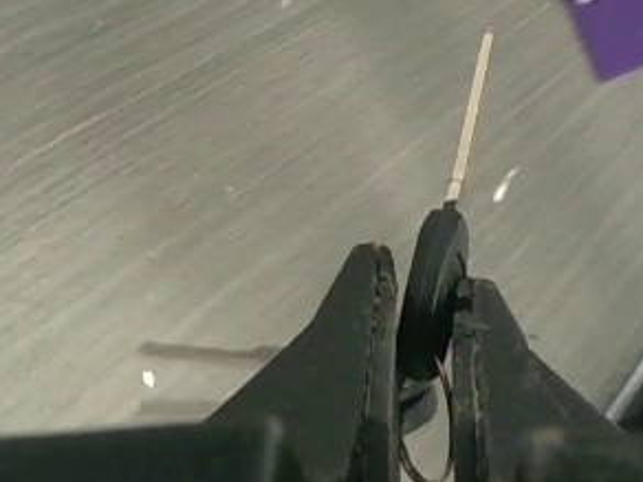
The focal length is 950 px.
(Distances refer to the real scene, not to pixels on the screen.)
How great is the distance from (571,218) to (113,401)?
306mm

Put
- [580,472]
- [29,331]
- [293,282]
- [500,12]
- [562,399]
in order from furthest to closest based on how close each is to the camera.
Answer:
[500,12], [293,282], [29,331], [562,399], [580,472]

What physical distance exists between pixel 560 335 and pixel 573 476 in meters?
0.517

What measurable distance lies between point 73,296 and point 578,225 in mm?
320

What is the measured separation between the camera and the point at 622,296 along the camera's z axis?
585 mm

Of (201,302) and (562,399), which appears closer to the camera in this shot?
(562,399)

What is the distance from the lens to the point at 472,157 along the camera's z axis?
50.2cm

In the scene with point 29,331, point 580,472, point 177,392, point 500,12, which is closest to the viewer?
point 580,472

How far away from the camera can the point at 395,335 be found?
4.73 inches

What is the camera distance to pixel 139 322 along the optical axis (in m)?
0.367

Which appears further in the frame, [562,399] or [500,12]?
[500,12]

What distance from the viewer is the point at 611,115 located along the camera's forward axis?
0.598 metres

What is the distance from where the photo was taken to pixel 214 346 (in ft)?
1.269

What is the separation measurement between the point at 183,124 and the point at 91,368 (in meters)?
0.100

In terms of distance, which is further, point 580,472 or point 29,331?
point 29,331

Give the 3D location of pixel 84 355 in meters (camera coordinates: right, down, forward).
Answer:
(-0.081, 0.040, 0.352)

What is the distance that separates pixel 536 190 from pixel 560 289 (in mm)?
60

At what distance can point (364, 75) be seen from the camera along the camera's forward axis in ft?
1.491

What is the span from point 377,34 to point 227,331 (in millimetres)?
167

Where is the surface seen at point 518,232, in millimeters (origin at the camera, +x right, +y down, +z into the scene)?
(110, -5, 521)

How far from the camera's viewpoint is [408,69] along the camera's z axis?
18.71 inches

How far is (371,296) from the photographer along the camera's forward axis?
126 mm

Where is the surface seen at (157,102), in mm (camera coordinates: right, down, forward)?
(-62, -54, 379)
